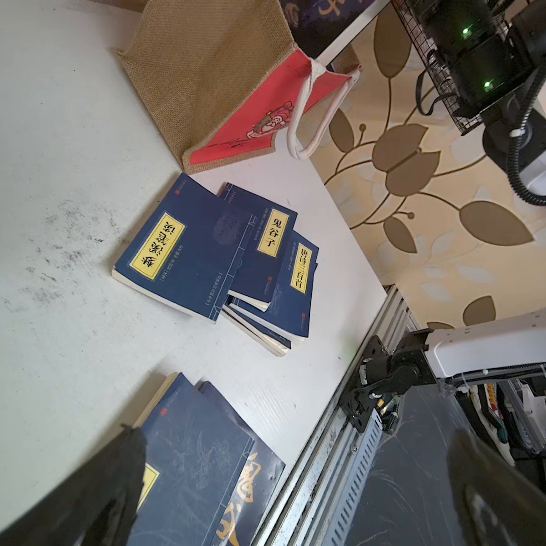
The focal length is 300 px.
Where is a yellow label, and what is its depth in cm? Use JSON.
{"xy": [154, 253], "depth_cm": 37.1}
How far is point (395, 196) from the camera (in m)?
0.748
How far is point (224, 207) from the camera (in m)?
0.464
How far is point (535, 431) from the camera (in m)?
1.125
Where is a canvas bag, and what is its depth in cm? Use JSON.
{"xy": [223, 76], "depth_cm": 38.7}
